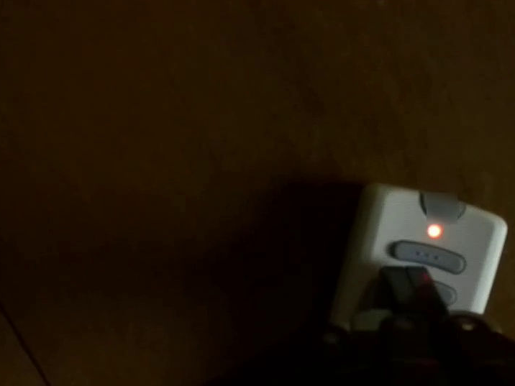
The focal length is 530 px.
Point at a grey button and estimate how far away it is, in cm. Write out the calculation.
Position in the image: (417, 252)
Edge pixels: (391, 246), (465, 265)
Apparent size = sqrt((465 - 391)^2 + (265 - 246)^2) = 76 px
Real size ≈ 2.7 cm
Depth = focal length * real size / apparent size = 530 * 2.7 / 76 = 18.8 cm
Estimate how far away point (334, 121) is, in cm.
18.7
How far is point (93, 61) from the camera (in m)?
0.18
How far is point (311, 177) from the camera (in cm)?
19.1
